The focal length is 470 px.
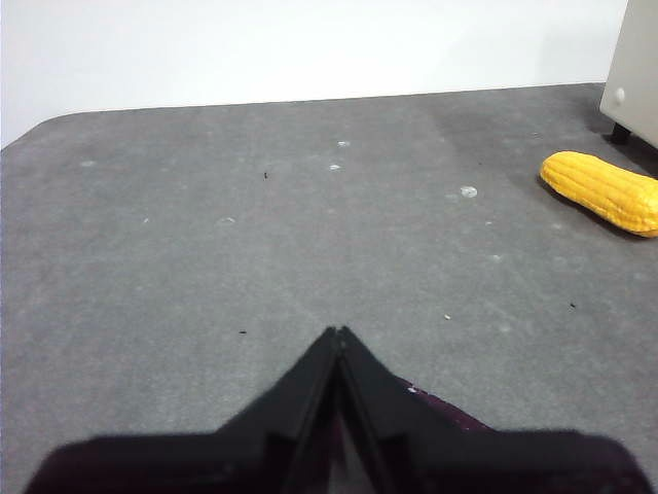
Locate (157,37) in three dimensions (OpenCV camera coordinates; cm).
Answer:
(-25.6, -30.0, 67.0)

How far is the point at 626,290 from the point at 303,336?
0.735 ft

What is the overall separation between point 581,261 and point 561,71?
1.686 feet

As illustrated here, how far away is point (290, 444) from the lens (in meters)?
0.070

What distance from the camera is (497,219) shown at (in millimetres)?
408

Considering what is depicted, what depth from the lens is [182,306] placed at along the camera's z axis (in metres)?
0.325

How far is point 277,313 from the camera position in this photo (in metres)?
0.316

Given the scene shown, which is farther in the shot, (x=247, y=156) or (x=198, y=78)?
(x=198, y=78)

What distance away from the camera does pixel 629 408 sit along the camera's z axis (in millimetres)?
245

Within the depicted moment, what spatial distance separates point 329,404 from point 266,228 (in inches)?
12.33

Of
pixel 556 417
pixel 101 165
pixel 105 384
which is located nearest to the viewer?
pixel 556 417

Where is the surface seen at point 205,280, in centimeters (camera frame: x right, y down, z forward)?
(-9.8, 2.4, 34.8)

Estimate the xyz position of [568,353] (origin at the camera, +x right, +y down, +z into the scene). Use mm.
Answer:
(137, 63, 279)

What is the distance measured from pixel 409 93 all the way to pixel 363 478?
722 millimetres

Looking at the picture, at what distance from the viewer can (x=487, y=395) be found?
0.837ft

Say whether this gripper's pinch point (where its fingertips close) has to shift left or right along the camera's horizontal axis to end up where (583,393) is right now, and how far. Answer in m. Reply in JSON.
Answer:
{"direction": "right", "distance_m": 0.132}

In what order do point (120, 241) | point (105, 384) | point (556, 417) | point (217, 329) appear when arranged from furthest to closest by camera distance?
point (120, 241), point (217, 329), point (105, 384), point (556, 417)

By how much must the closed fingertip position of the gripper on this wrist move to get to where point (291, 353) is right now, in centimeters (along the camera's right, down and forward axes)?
(-2.9, 3.5, 16.2)

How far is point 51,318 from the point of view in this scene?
1.046ft

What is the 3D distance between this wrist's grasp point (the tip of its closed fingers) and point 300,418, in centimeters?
4.1

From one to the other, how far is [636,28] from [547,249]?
28.6 centimetres

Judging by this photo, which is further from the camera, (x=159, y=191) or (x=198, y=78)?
(x=198, y=78)

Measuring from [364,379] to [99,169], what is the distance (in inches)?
20.53

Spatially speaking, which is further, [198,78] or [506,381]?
[198,78]

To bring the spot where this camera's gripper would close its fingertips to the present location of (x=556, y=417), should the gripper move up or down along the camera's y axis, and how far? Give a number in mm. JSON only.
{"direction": "down", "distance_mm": 58}

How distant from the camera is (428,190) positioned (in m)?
0.458

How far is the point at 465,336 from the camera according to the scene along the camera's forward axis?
29.3cm
